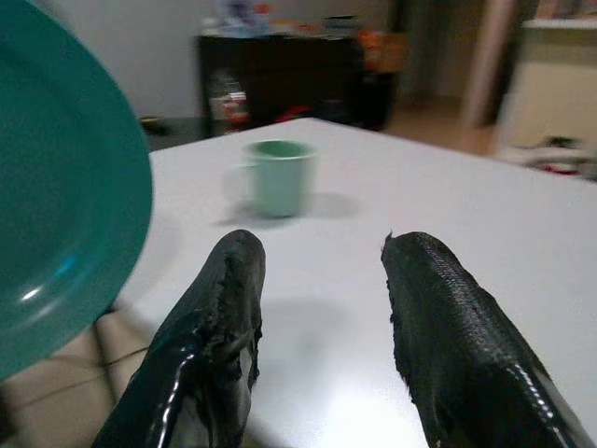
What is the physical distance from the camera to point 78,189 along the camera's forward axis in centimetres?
23.5

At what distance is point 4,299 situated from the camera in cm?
22.4

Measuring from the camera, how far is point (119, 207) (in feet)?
0.80

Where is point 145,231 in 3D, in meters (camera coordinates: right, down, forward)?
(-0.102, 0.007, 0.249)

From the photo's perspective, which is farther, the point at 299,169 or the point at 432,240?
the point at 299,169

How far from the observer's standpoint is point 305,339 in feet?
0.98

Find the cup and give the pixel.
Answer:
(277, 174)

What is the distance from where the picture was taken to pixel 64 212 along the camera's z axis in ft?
0.77

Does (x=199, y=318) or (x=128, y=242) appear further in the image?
(x=128, y=242)

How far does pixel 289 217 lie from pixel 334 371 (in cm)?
24.0

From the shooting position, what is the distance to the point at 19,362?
0.710 ft

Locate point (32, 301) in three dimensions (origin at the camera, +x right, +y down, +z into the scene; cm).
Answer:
(-16.4, 4.9, 23.1)

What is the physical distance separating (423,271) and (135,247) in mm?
220

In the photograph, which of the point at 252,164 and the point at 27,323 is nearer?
the point at 27,323

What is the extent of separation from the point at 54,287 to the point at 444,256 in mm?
248

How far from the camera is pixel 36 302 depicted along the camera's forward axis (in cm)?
23.2

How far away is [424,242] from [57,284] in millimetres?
243

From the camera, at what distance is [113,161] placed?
0.771 feet
